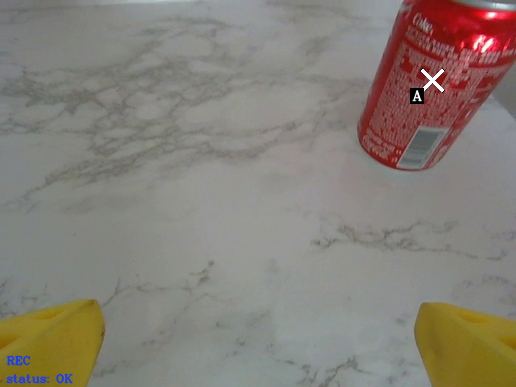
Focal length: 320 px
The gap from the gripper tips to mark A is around 15.3 centimeters.
